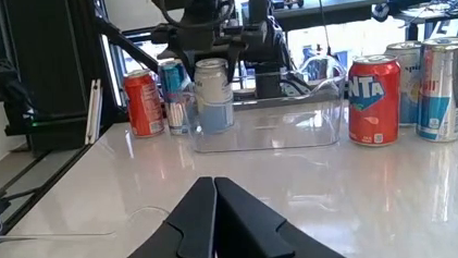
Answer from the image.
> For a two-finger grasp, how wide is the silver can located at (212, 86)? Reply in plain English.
Edge to edge, the silver can located at (212, 86) spans 6.0 centimeters.
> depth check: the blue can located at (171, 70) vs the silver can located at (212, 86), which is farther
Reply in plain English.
Of the blue can located at (171, 70) and the silver can located at (212, 86), the more remote from the camera is the blue can.
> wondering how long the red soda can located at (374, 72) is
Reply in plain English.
The estimated length of the red soda can located at (374, 72) is 12.5 centimeters.
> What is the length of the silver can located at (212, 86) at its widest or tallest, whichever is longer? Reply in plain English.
End to end, the silver can located at (212, 86) spans about 12.2 centimeters.
